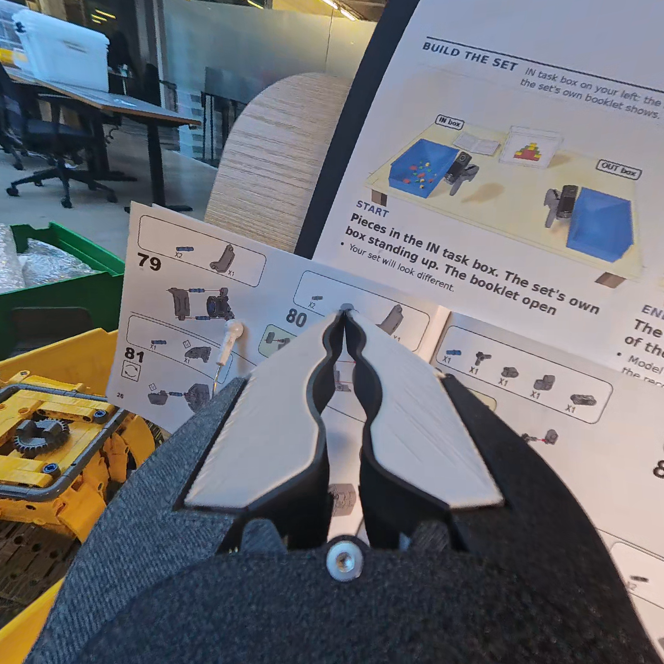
camera-to-green bin @ (38, 292) distance ... 42.4 cm.
the spot at (301, 12) camera distance ... 384.7 cm.
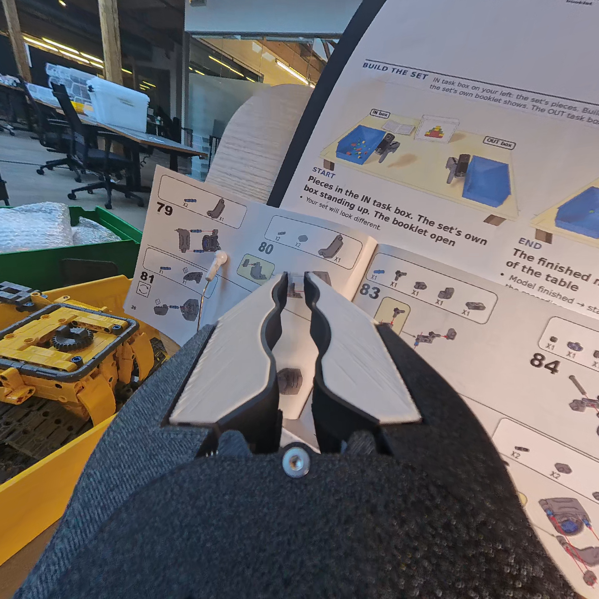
camera-to-spot at (52, 544) distance ... 4.5 cm.
the booklet @ (201, 259) camera distance ... 20.1 cm.
